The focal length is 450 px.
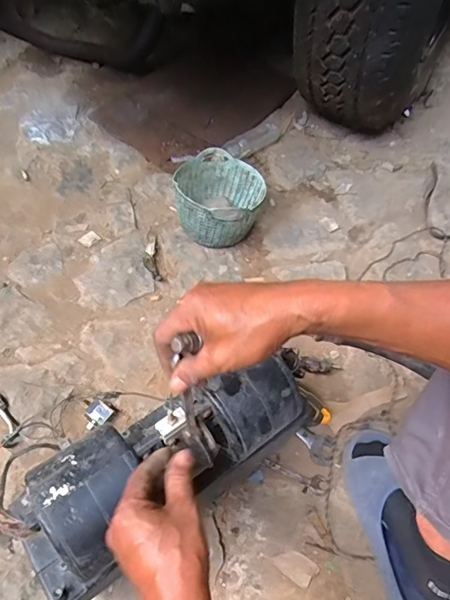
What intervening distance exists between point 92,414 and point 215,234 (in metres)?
0.419

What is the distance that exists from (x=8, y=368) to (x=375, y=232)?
0.828 m

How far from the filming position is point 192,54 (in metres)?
1.249

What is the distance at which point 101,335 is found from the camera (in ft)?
2.834

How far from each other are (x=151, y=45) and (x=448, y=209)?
3.009ft

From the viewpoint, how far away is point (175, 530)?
1.131ft

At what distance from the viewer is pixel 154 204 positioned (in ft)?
3.404

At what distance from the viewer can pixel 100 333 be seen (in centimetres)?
86.6

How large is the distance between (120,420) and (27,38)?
46.74 inches

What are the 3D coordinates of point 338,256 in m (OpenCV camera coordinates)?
(0.256, -0.099, 1.010)

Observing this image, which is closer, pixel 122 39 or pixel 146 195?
pixel 146 195

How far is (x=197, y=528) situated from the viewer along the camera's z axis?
353 millimetres

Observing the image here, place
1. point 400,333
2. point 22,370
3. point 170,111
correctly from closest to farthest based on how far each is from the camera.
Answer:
point 400,333, point 22,370, point 170,111

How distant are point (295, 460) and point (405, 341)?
494 millimetres

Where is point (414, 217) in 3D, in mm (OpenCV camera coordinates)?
(457, -199, 1079)

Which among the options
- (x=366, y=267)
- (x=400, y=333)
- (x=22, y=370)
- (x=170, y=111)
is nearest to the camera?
(x=400, y=333)

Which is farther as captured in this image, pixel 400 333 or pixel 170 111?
pixel 170 111

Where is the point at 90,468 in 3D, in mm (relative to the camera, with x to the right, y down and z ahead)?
(-139, 174, 461)

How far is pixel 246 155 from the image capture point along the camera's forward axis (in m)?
1.138

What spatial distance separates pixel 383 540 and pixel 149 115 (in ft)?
3.531

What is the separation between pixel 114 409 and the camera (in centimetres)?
77.8

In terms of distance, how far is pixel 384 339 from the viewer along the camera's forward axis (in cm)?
34.2
